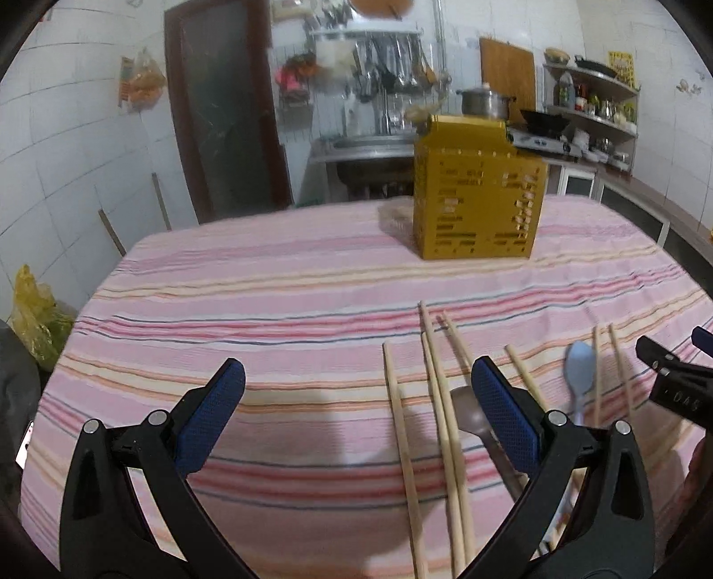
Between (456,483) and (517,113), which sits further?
(517,113)

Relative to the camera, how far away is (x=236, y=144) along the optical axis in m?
1.34

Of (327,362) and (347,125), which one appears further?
(347,125)

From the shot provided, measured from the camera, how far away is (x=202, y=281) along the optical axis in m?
0.31

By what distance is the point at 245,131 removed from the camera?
51.14 inches

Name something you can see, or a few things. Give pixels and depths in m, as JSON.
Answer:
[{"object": "yellow perforated utensil holder", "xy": [479, 187], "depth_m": 0.261}, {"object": "metal spoon", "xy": [468, 412], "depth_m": 0.163}, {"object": "light blue spoon", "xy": [579, 370], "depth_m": 0.166}]

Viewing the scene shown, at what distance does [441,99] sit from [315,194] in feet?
3.10

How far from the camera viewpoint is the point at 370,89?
110.9 centimetres

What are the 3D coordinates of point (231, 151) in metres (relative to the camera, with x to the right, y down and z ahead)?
(-0.733, -0.776, 1.355)

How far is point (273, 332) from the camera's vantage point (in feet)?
0.78

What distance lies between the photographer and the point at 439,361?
7.80 inches

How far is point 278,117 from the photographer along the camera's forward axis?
4.156ft

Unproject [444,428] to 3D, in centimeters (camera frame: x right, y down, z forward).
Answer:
(5.8, 9.5, 15.6)

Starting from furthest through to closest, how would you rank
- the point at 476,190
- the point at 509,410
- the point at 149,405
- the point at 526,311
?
1. the point at 476,190
2. the point at 526,311
3. the point at 149,405
4. the point at 509,410

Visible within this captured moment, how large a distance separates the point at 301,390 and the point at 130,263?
0.41 metres

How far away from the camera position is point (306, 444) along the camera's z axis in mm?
154

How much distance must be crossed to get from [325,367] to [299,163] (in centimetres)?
147.3

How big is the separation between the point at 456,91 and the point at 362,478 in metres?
1.53
